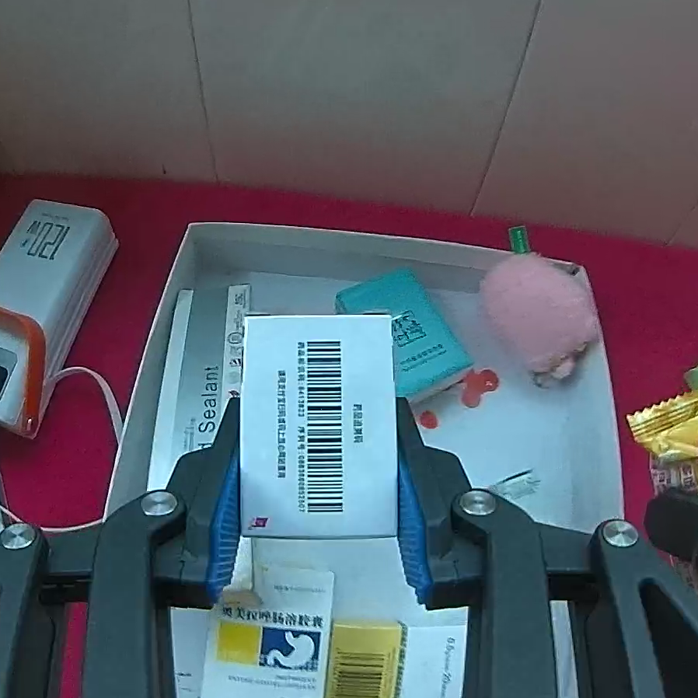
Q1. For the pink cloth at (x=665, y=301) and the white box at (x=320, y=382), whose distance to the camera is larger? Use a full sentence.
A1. Of the pink cloth at (x=665, y=301) and the white box at (x=320, y=382), the one with the larger depth is the pink cloth.

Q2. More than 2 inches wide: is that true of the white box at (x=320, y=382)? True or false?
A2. false

